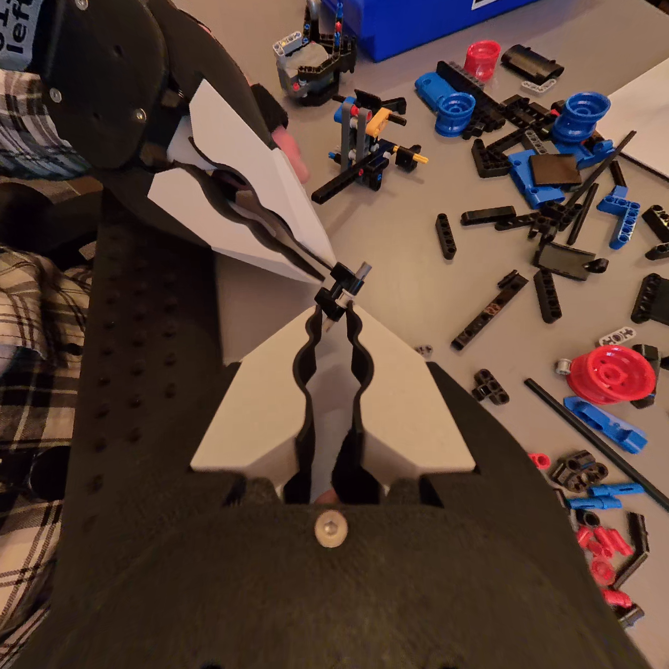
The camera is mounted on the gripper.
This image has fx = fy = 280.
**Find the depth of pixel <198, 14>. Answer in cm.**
~42.6 centimeters

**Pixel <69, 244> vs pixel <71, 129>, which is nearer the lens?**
pixel <71, 129>

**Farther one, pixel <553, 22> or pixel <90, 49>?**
pixel <553, 22>

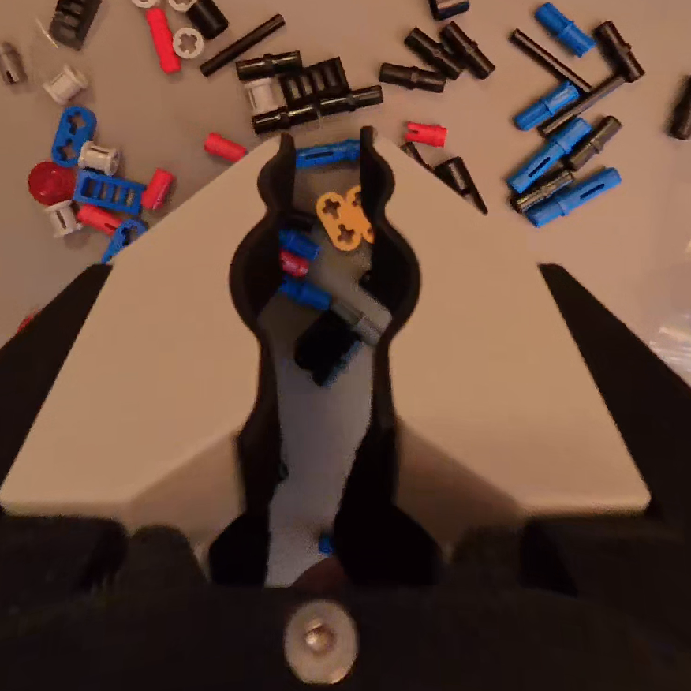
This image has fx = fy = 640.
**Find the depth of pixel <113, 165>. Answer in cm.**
~14.9 centimeters

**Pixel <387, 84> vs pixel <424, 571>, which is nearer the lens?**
pixel <387, 84>

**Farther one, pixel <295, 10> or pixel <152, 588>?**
pixel <295, 10>

